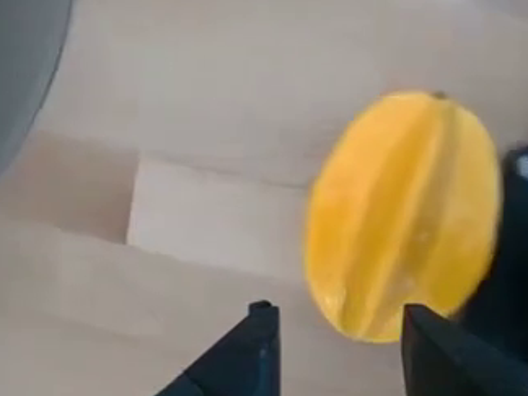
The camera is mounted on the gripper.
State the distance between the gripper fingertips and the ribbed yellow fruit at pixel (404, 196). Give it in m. 0.101 metres
